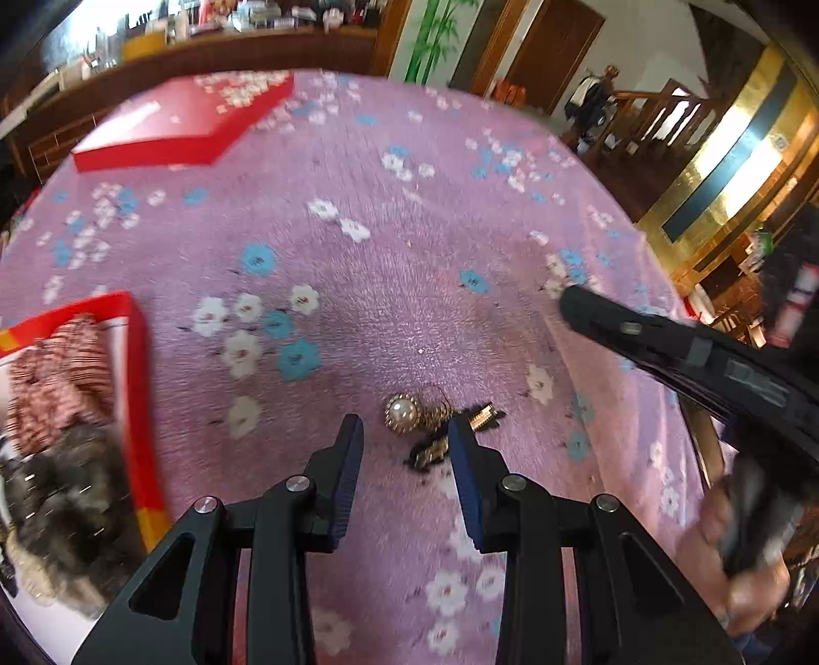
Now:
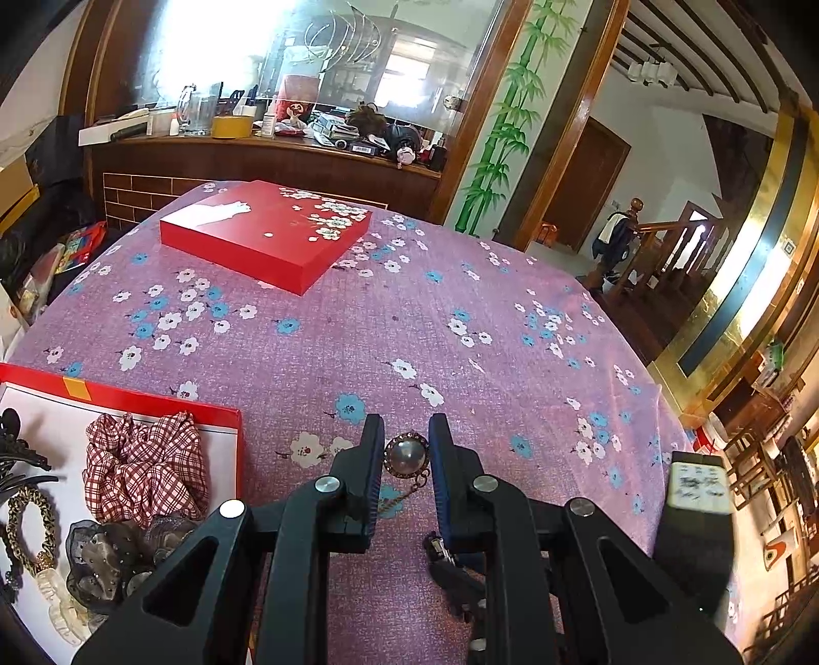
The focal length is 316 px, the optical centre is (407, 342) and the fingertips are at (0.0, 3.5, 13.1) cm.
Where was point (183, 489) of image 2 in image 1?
[80, 393]
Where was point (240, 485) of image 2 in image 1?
[137, 373]
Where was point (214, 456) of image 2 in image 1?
[118, 351]
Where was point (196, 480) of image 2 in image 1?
[97, 380]
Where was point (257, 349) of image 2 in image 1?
[164, 229]
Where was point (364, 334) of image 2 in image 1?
[279, 184]
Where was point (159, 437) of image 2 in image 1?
[60, 347]
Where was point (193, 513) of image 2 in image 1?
[93, 416]
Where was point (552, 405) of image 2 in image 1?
[511, 237]
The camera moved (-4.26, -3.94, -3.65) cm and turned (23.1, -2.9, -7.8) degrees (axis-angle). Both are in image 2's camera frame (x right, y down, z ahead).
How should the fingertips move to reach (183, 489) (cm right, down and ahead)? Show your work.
Same point in image 1: (80, 393)
Lens distortion: too large to triangulate
Depth ~ 11.2 cm
Right of the camera ~ -10.9 cm
Down from the camera ~ 7.2 cm
From the fingertips = (right, down, depth) - fingertips = (-10.9, 7.2, 11.2) - (0.0, 3.5, 13.1) = (-10.9, 3.7, -1.9) cm
Is that point where the fingertips would close? no
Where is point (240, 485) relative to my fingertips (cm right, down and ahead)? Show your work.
Same point in image 1: (137, 373)
Lens distortion: too large to triangulate
Depth ~ 14.8 cm
Right of the camera ~ -9.5 cm
Down from the camera ~ 8.2 cm
From the fingertips = (right, down, depth) - fingertips = (-9.5, 8.2, 14.8) - (0.0, 3.5, 13.1) = (-9.5, 4.7, 1.7) cm
Is that point where the fingertips would close? no
